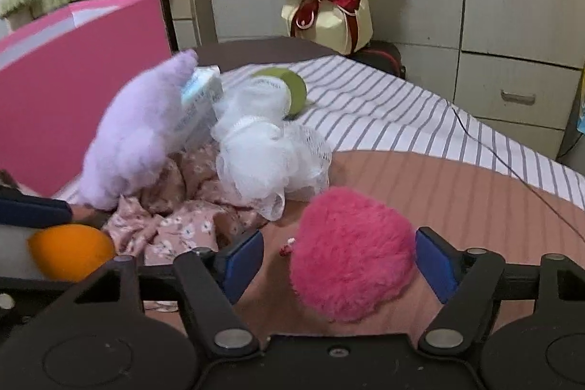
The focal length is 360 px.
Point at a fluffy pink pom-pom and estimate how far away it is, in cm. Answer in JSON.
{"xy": [352, 258], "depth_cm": 13.8}
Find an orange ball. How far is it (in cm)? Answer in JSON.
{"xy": [68, 252], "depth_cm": 12.8}
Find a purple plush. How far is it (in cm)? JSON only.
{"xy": [126, 154], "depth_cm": 13.5}
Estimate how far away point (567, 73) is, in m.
0.787
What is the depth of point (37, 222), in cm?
13.0
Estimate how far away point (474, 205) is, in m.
0.210
